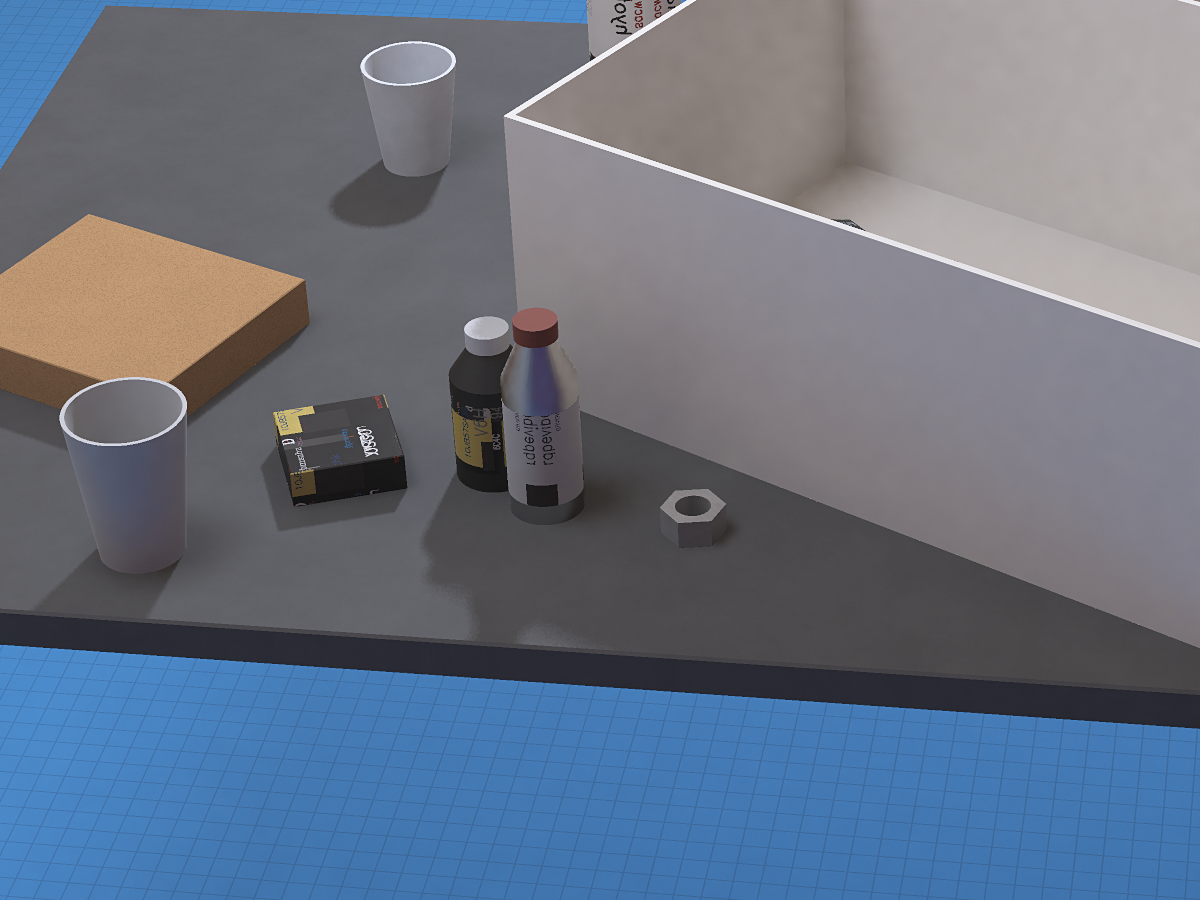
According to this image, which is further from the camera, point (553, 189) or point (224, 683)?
point (224, 683)

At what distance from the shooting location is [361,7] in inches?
188.19

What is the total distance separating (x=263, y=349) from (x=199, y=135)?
1.169 ft

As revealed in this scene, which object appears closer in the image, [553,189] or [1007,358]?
[1007,358]

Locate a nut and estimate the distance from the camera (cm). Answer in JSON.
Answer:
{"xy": [693, 518], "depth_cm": 242.2}

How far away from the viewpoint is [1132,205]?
2.69m

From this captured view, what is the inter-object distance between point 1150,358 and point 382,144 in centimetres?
84.3

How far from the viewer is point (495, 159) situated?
289.2 centimetres

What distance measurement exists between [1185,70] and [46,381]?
84.3 centimetres

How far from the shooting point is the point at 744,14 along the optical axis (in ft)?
8.77

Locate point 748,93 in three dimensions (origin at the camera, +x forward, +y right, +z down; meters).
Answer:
(2.711, 0.110, -0.265)

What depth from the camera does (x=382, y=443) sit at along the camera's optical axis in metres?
2.50

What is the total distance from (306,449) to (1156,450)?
0.60 meters

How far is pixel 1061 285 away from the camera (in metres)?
2.68

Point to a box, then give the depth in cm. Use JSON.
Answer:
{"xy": [138, 314], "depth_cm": 264.4}

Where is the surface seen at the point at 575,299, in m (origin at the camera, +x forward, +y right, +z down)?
(2.526, -0.017, -0.104)

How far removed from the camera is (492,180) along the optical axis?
286.3 centimetres

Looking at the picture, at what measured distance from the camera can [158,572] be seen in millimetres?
2437

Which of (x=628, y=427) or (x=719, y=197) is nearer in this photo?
(x=719, y=197)
